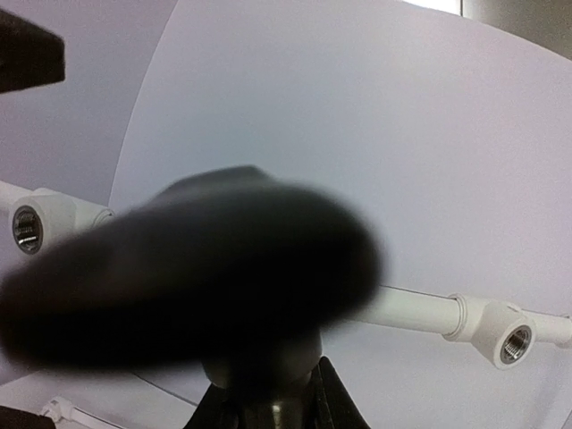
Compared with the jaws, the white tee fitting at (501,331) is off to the right.
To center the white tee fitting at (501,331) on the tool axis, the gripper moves 136 mm right and 39 mm down.
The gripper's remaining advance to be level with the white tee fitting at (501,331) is 36 mm.
